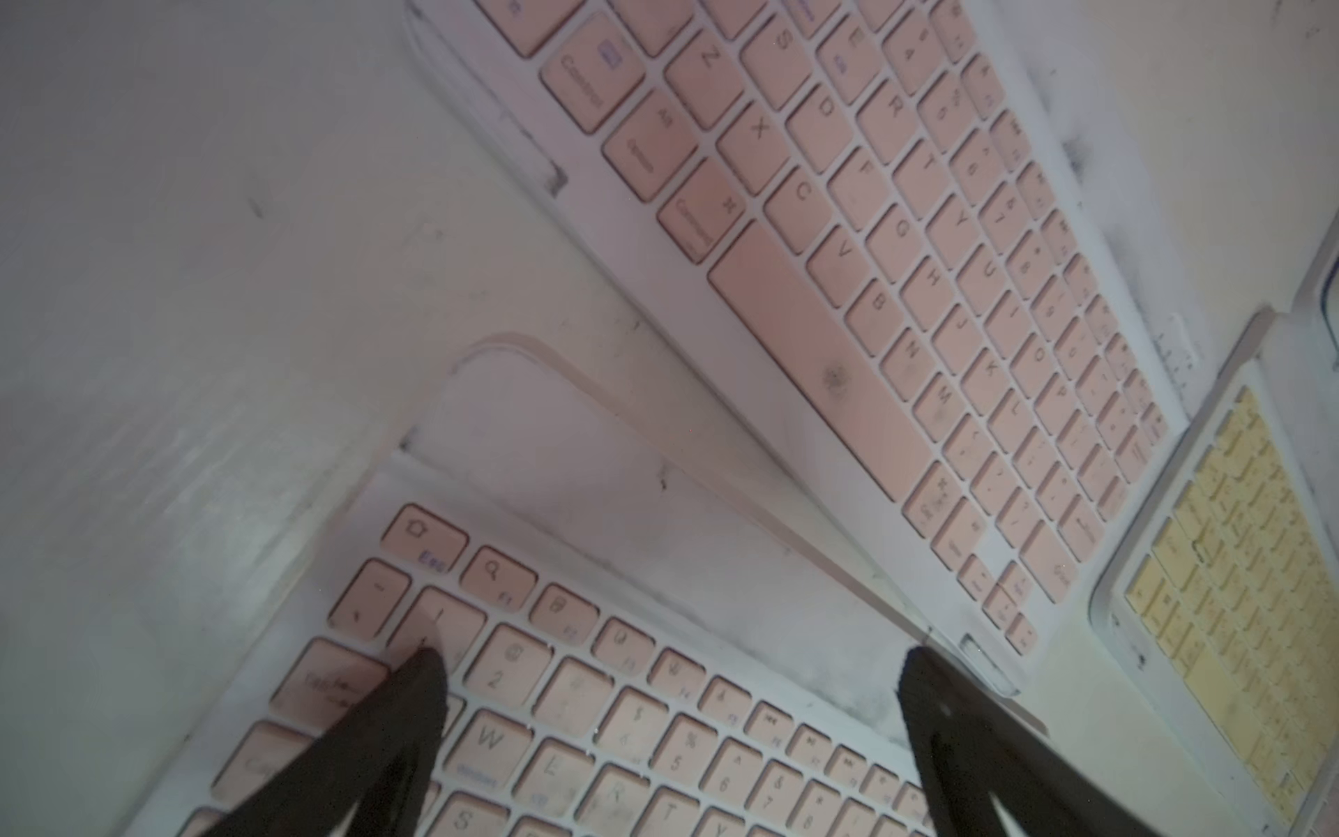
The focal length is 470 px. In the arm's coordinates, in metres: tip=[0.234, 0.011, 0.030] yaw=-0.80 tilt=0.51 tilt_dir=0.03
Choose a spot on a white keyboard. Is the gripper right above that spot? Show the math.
White keyboard: at (802, 164)
Where the gripper would land: (643, 626)
Gap right in the picture ≈ 0.038 m
Gap up in the picture ≈ 0.104 m
Picture right, in the arm's axes = (cos(yaw), sin(yaw)) = (cos(-0.80), sin(-0.80)) = (0.697, -0.717)
Picture up, in the arm's axes = (-sin(yaw), cos(yaw)) = (0.717, 0.697)
Move = gap right · picture right + gap up · picture up = 0.038 · (0.697, -0.717) + 0.104 · (0.717, 0.697) = (0.101, 0.045) m
Target = tip + move = (0.234, 0.011) + (0.101, 0.045) = (0.335, 0.056) m
Length of the move = √(0.101² + 0.045²) = 0.111 m
Lined up (within 0.02 m)? 0.111 ≥ 0.02, so no
